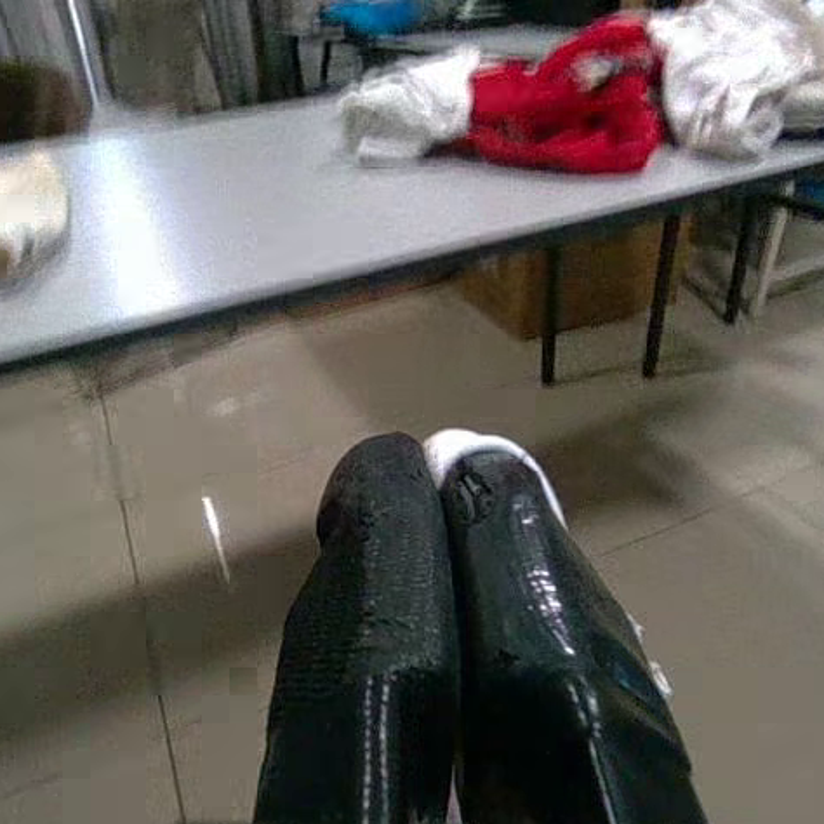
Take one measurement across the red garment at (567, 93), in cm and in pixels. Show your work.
True size ≈ 16.9 cm
Opposite edges: (473, 93), (651, 93)
Apparent size = 651 - 473 = 178 px
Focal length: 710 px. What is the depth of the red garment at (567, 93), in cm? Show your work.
Distance from the camera = focal length · true size / apparent size = 710 · 16.9 / 178 = 67.4 cm
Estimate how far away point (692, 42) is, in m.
0.725
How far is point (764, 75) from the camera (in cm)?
69.1
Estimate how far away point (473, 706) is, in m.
0.063
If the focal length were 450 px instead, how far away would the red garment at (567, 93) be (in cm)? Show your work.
Distance from the camera = focal length · true size / apparent size = 450 · 16.9 / 178 = 42.7 cm
